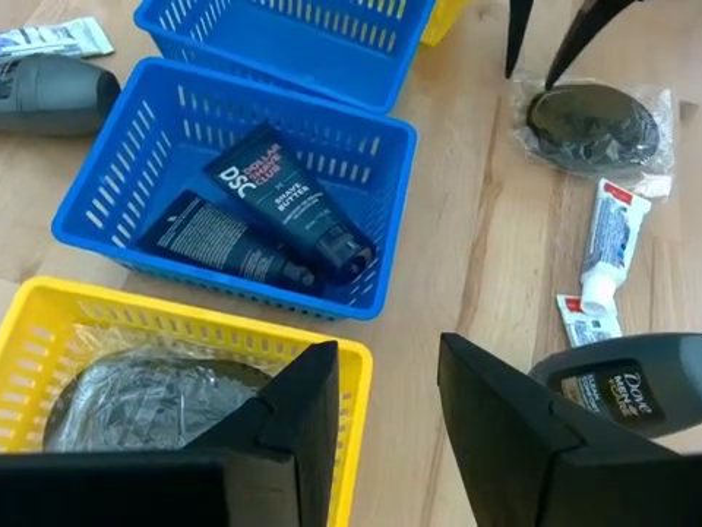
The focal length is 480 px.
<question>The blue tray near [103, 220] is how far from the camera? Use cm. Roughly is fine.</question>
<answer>I'd say 23 centimetres.</answer>
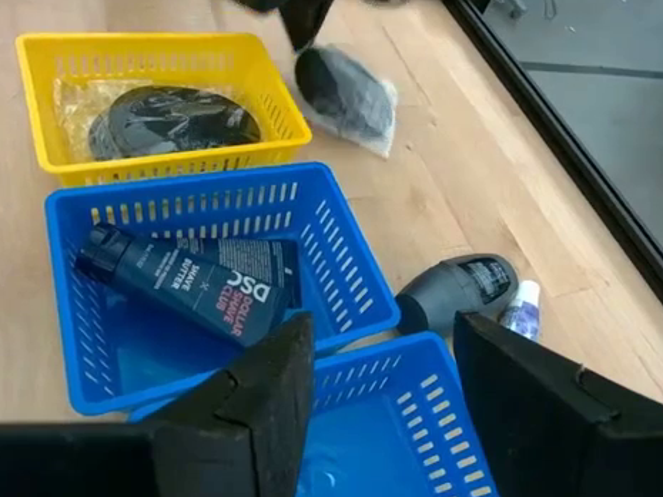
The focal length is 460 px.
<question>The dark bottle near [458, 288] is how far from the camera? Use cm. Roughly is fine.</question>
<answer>I'd say 28 centimetres.</answer>
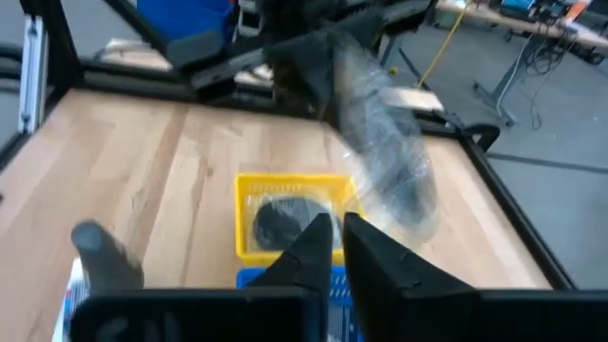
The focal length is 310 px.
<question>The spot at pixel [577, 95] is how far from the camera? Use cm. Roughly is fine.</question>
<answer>I'd say 356 centimetres.</answer>
